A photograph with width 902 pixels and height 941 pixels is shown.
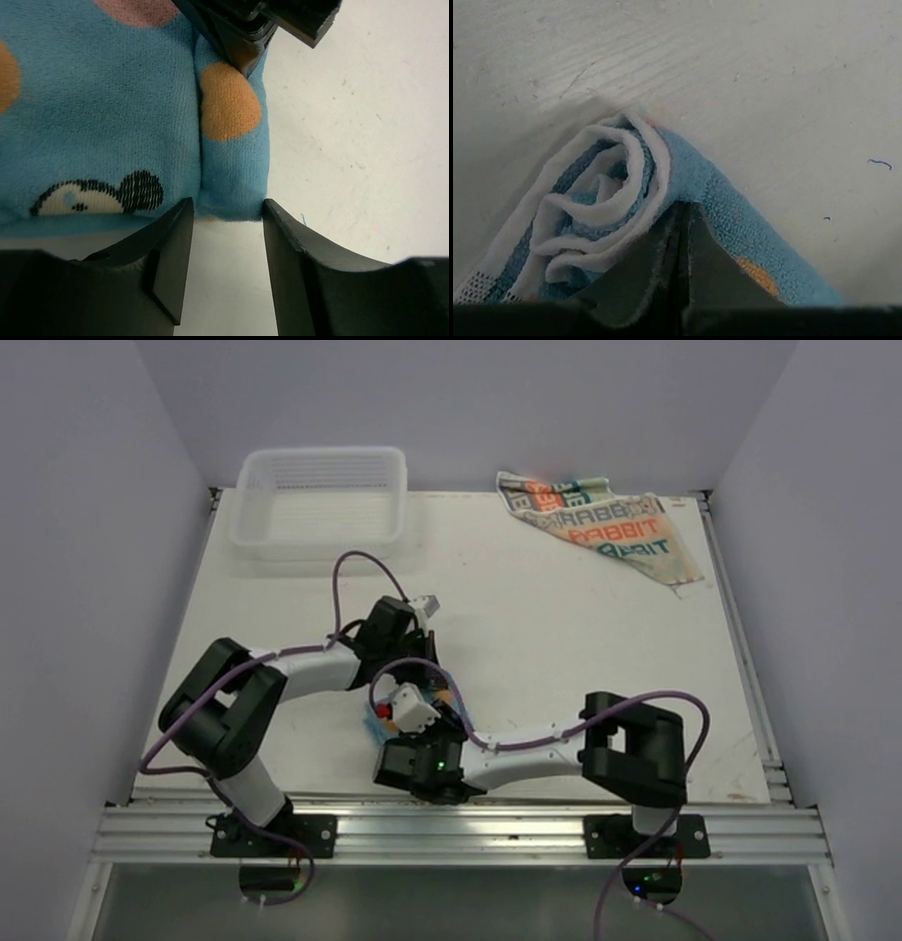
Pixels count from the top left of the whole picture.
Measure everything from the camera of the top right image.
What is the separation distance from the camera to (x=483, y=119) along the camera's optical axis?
5.01 inches

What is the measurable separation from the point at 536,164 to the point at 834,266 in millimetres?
172

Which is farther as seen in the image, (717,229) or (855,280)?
(855,280)

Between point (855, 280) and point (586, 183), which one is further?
point (855, 280)

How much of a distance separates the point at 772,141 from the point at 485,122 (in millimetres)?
110

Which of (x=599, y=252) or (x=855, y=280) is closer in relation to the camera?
(x=599, y=252)

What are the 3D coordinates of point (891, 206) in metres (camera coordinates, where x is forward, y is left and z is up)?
(0.253, -0.123, -0.023)

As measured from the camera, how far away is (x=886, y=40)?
20.7 centimetres

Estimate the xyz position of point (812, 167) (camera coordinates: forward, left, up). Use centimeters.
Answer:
(20.6, -6.3, 0.1)

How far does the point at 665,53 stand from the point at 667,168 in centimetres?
4.1

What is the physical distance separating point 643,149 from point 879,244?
18.5cm

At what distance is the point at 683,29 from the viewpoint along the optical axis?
0.150m

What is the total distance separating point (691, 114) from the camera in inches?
6.39

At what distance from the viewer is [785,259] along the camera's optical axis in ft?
0.538

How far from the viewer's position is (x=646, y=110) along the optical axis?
15.2 centimetres

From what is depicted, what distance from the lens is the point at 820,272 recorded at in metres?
0.235

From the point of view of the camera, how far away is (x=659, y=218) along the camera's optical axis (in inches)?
5.09
